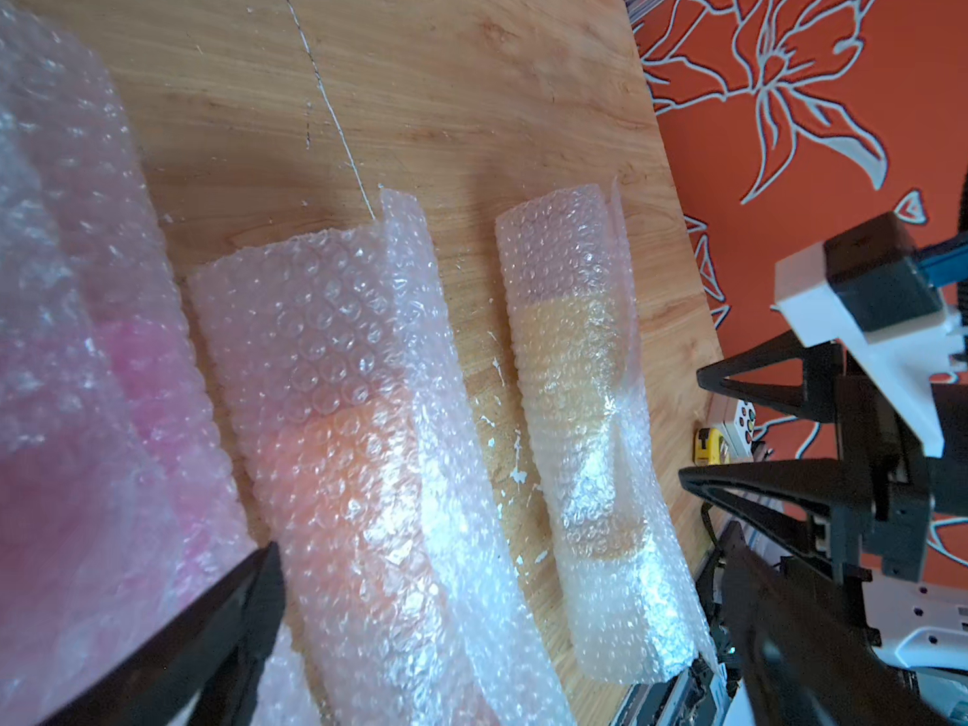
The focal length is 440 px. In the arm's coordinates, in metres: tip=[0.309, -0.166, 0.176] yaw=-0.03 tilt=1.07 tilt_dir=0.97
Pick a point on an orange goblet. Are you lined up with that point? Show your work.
Orange goblet: at (338, 466)
Going straight down, the gripper lands at: (319, 543)
Gap right in the picture: about -0.001 m
Gap up in the picture: about 0.024 m
Picture right, in the arm's axes = (cos(yaw), sin(yaw)) = (cos(-0.03), sin(-0.03)) = (1.000, -0.030)
Picture up, in the arm's axes = (-sin(yaw), cos(yaw)) = (0.030, 1.000)
Move = gap right * picture right + gap up * picture up = -0.001 * (1.000, -0.030) + 0.024 * (0.030, 1.000) = (0.000, 0.024) m
New position = tip + move = (0.309, -0.166) + (0.000, 0.024) = (0.309, -0.142) m
Distance to move = sqrt(0.000^2 + 0.024^2) = 0.024 m
Lined up (within 0.02 m)? 0.024 >= 0.02, so no
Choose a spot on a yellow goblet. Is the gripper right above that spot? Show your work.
Yellow goblet: at (570, 348)
Going straight down, the gripper lands at: (319, 543)
Gap right in the picture: about 0.159 m
Gap up in the picture: about 0.103 m
Picture right, in the arm's axes = (cos(yaw), sin(yaw)) = (cos(-0.03), sin(-0.03)) = (1.000, -0.030)
Picture up, in the arm's axes = (-sin(yaw), cos(yaw)) = (0.030, 1.000)
Move = gap right * picture right + gap up * picture up = 0.159 * (1.000, -0.030) + 0.103 * (0.030, 1.000) = (0.162, 0.098) m
New position = tip + move = (0.309, -0.166) + (0.162, 0.098) = (0.471, -0.068) m
Distance to move = sqrt(0.162^2 + 0.098^2) = 0.189 m
Lined up (within 0.02 m)? 0.189 >= 0.02, so no
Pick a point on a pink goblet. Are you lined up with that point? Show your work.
Pink goblet: at (5, 518)
Going straight down, the gripper lands at: (319, 543)
Gap right in the picture: about -0.079 m
Gap up in the picture: about 0.010 m
Picture right, in the arm's axes = (cos(yaw), sin(yaw)) = (cos(-0.03), sin(-0.03)) = (1.000, -0.030)
Picture up, in the arm's axes = (-sin(yaw), cos(yaw)) = (0.030, 1.000)
Move = gap right * picture right + gap up * picture up = -0.079 * (1.000, -0.030) + 0.010 * (0.030, 1.000) = (-0.079, 0.012) m
New position = tip + move = (0.309, -0.166) + (-0.079, 0.012) = (0.230, -0.154) m
Distance to move = sqrt((-0.079)^2 + 0.012^2) = 0.080 m
Lined up (within 0.02 m)? 0.080 >= 0.02, so no
